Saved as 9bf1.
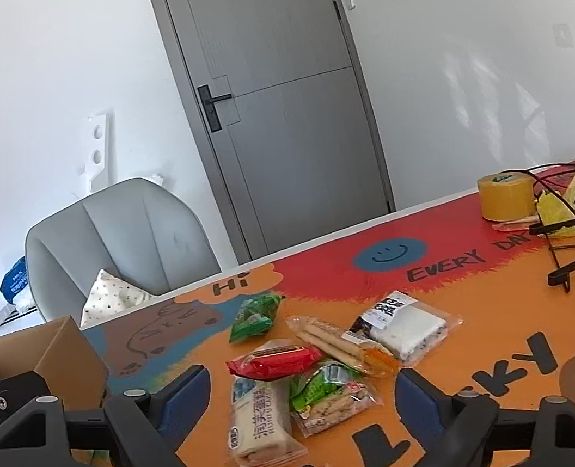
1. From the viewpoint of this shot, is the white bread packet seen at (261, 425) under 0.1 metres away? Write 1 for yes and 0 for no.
0
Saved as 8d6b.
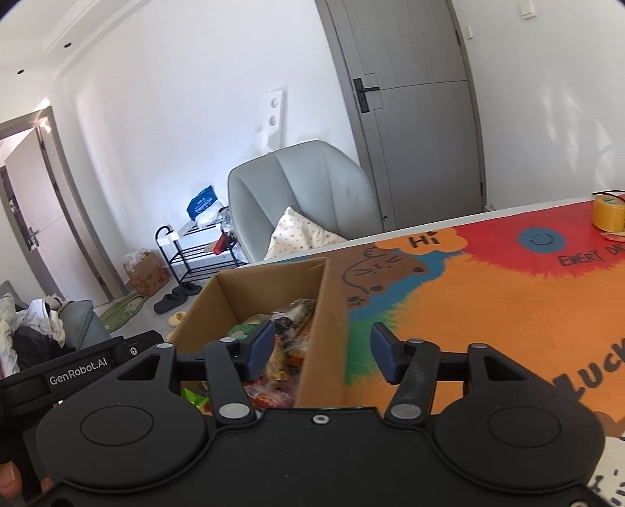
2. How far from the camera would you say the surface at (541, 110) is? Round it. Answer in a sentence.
The distance between the lens and the surface at (541, 110) is 0.87 metres.
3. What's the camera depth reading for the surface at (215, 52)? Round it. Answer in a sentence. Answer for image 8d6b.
The image puts the surface at (215, 52) at a depth of 1.49 metres.
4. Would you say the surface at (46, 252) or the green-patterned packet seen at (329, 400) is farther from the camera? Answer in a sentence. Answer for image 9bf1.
From the camera's viewpoint, the farther of the surface at (46, 252) and the green-patterned packet seen at (329, 400) is the surface at (46, 252).
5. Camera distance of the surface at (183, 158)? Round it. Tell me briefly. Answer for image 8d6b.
The surface at (183, 158) is at a depth of 1.88 metres.
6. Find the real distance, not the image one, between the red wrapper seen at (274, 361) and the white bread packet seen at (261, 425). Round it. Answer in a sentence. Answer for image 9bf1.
A straight line from the red wrapper seen at (274, 361) to the white bread packet seen at (261, 425) would be 0.05 metres long.
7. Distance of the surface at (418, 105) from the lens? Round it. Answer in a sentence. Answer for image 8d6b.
The range from the camera to the surface at (418, 105) is 1.59 metres.
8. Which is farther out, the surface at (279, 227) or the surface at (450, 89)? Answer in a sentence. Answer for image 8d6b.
Measured from the camera, the farther of the surface at (279, 227) and the surface at (450, 89) is the surface at (450, 89).
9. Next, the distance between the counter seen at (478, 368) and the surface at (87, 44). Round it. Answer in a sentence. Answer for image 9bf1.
From the counter seen at (478, 368) to the surface at (87, 44) it is 2.04 metres.
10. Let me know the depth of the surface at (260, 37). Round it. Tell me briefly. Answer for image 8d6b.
The surface at (260, 37) sits 1.43 metres from the camera.
